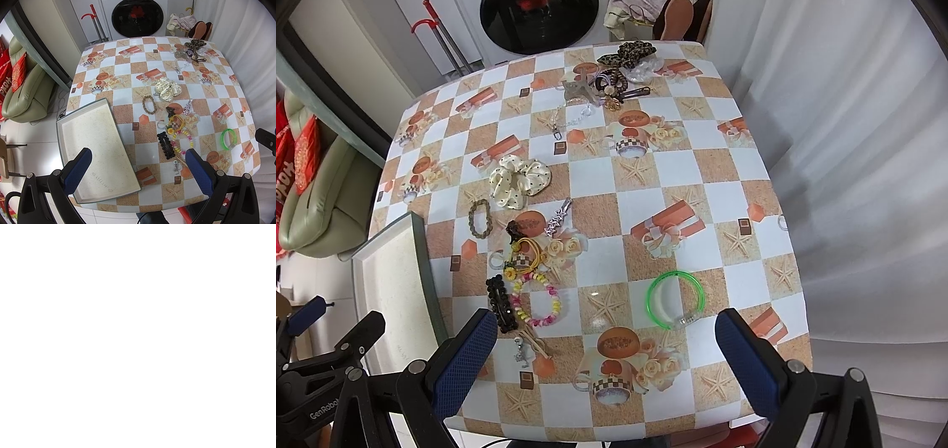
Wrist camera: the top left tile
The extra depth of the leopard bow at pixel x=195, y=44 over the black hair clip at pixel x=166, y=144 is 12.9 centimeters.
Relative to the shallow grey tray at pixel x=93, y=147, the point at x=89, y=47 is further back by 20.2 centimeters.
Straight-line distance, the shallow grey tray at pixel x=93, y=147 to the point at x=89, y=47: 53.6 centimeters.
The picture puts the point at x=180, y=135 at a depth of 31.4 centimeters.
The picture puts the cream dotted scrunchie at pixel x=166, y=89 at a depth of 32.0 centimeters.
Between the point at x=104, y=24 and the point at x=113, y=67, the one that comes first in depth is the point at x=113, y=67.
